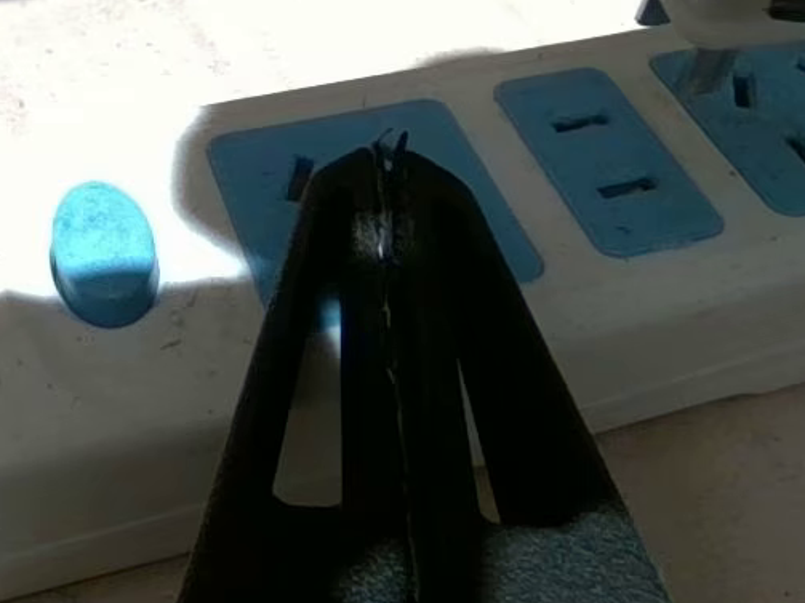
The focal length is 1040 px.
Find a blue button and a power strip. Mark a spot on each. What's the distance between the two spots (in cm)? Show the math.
Blue button: pixel (100, 227), depth ≈ 11.2 cm
Power strip: pixel (183, 378), depth ≈ 10.6 cm
Difference across the image ≈ 1.8 cm
Depth difference = 11.2 - 10.6 = 0.6 cm
Straight-line distance = √(difference across the image² + depth difference²) = √(1.8² + 0.6²) = 1.9 cm
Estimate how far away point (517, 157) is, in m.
0.127
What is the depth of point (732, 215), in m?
0.122
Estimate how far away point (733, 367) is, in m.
0.129
